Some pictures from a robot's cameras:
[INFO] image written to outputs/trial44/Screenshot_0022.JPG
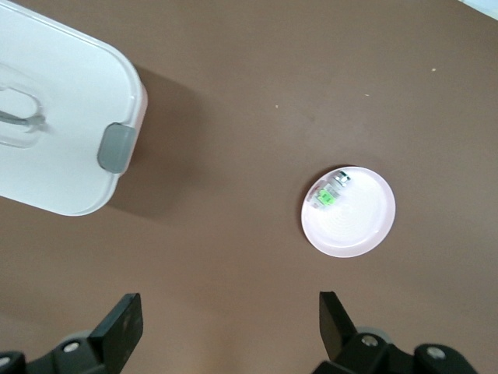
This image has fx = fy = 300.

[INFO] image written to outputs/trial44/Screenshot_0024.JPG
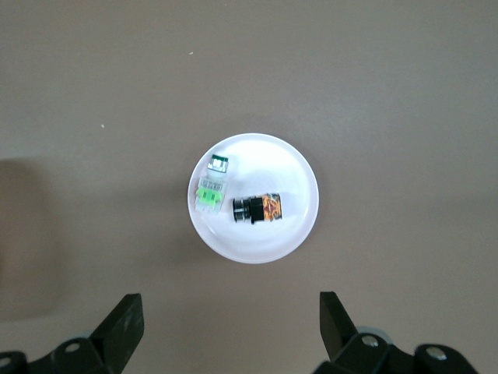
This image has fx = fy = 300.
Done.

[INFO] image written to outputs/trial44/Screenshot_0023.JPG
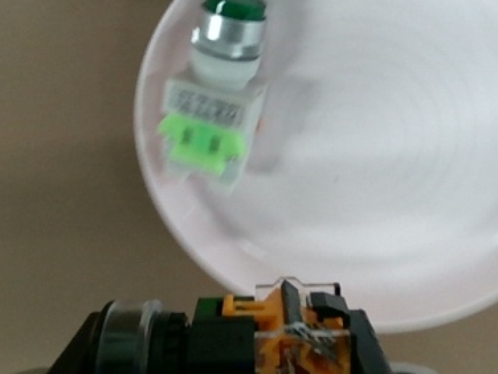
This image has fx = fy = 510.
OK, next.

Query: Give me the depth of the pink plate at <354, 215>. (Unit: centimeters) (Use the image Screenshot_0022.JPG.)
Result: The pink plate at <354, 215> sits about 60 cm away.
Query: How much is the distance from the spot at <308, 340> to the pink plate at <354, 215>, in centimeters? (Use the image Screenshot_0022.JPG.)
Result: Looks like 30 cm.
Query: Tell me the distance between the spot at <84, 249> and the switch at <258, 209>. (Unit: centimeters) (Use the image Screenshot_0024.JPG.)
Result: They're about 28 cm apart.
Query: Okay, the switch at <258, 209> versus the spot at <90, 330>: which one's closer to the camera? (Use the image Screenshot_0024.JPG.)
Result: That would be the switch at <258, 209>.
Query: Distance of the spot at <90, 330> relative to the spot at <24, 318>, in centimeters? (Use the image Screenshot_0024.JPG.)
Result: The distance is about 11 cm.
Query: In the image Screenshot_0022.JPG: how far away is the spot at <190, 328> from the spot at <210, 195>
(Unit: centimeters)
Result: Looks like 30 cm.
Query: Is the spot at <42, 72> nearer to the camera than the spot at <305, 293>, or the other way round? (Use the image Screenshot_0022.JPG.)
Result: It's the spot at <42, 72>.
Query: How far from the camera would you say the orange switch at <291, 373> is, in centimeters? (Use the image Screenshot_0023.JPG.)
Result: That's 13 cm.
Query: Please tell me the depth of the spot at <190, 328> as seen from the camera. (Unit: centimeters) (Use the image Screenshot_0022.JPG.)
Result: 65 cm, roughly.
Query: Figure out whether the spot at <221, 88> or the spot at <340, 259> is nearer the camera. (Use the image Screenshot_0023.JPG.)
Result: The spot at <221, 88> is in front.
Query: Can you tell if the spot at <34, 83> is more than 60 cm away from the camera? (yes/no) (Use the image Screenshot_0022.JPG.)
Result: no
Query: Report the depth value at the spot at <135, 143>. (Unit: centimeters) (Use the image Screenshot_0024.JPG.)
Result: Approximately 44 cm.
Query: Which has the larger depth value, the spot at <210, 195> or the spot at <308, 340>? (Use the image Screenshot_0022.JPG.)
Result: The spot at <308, 340> sits farther back.
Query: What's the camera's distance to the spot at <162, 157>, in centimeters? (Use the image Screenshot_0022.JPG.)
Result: It's 56 cm away.
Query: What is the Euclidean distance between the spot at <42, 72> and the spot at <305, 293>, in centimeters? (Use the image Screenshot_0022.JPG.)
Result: Roughly 59 cm in a straight line.
